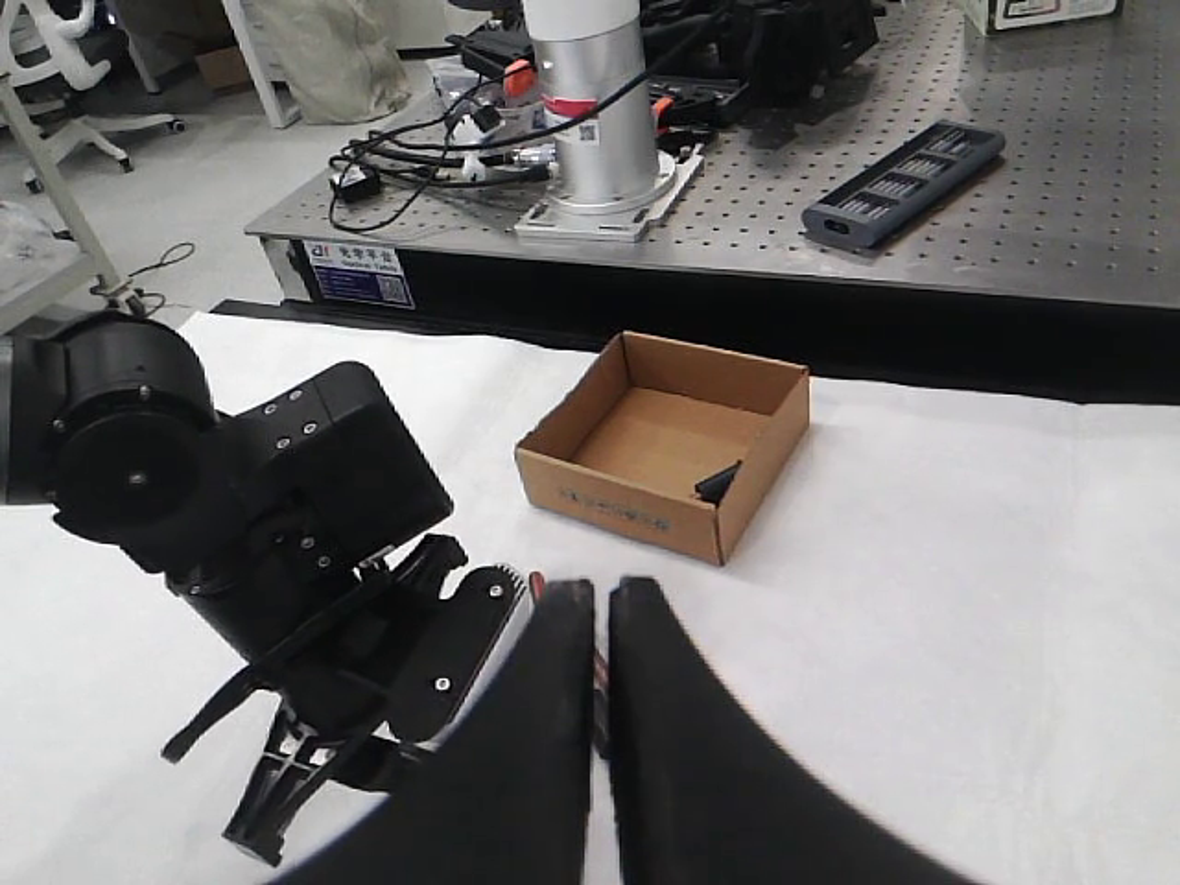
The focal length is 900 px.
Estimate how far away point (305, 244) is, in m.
0.920
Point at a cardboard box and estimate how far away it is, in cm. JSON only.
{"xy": [629, 495], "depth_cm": 54.9}
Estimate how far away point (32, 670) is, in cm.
58.4
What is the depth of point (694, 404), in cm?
67.3
